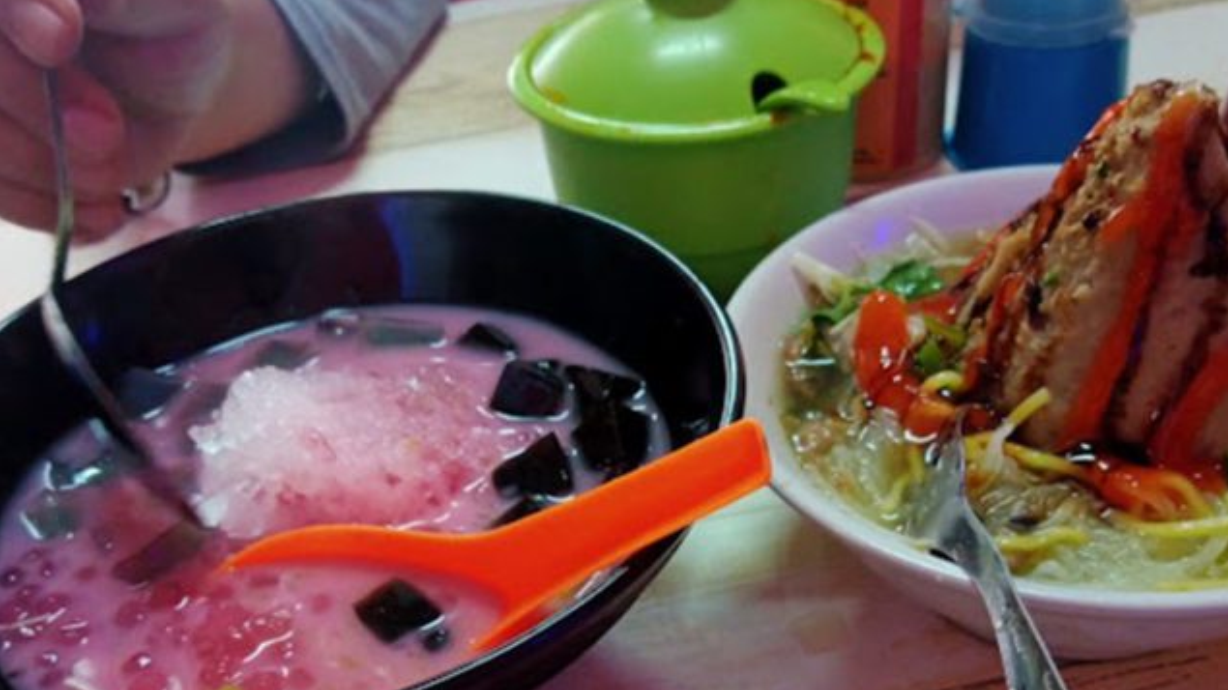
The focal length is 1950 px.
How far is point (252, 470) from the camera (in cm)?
41.2
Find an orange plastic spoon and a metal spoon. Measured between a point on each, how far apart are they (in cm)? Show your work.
Orange plastic spoon: at (546, 532), depth ≈ 38.3 cm
Metal spoon: at (64, 327), depth ≈ 42.9 cm
Gap in the image plane ≈ 11.6 cm
Depth gap = 42.9 - 38.3 = 4.6 cm
Total distance = √(gap in the image plane² + depth gap²) = √(11.6² + 4.6²) = 12.5 cm
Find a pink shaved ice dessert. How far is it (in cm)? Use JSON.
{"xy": [281, 468], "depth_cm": 41.2}
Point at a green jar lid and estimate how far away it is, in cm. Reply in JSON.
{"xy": [697, 51], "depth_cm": 50.0}
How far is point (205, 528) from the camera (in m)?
0.407
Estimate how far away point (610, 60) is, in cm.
50.6
